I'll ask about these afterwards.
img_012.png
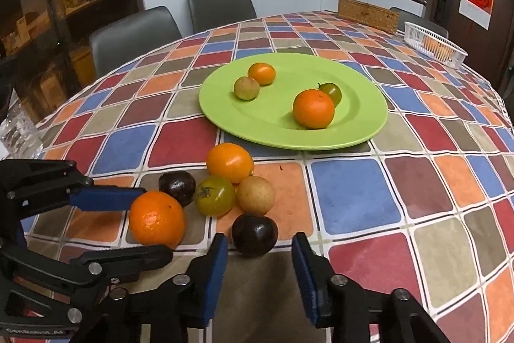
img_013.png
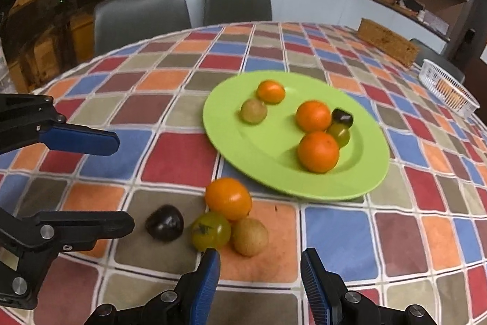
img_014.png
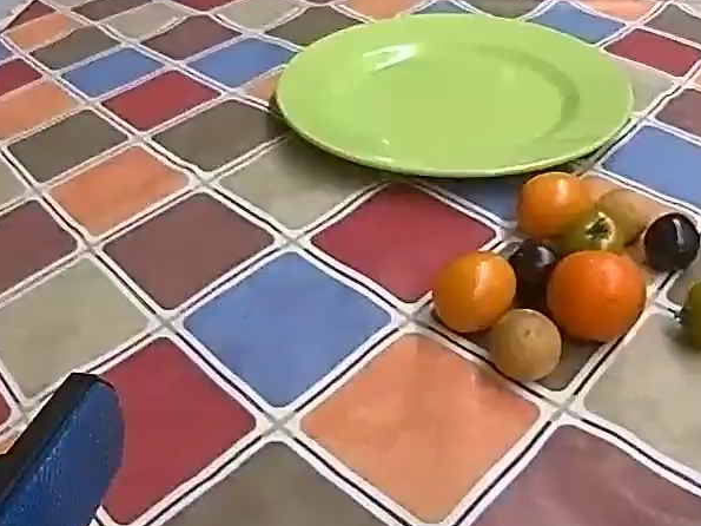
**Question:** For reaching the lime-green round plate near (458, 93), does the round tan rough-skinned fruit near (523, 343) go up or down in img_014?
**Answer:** up

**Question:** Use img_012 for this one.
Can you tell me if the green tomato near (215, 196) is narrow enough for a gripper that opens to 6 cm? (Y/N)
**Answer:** Y

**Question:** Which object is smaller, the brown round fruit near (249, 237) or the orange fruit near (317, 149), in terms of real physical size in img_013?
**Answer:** brown round fruit

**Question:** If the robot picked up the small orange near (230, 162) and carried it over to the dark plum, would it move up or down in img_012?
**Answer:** down

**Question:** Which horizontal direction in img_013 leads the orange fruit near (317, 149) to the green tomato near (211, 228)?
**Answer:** left

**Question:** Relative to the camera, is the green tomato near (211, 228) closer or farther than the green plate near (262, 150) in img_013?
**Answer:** closer

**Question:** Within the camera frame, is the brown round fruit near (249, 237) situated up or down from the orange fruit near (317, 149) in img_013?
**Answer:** down

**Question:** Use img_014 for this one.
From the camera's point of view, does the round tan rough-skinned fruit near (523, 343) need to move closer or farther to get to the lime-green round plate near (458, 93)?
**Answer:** farther

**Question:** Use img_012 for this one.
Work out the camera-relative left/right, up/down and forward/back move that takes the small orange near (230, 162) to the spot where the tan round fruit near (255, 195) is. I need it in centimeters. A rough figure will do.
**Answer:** right: 2, then down: 2, then back: 1

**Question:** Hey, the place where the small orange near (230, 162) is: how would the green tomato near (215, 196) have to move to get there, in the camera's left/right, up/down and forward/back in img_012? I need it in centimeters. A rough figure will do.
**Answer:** right: 1, then up: 2, then forward: 2

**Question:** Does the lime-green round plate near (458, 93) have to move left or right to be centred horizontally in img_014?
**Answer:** left

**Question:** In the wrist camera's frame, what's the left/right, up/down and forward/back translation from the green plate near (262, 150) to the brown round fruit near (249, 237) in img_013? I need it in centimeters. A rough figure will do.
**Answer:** left: 1, then down: 7, then back: 7

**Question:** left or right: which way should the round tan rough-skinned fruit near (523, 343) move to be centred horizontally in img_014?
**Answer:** left

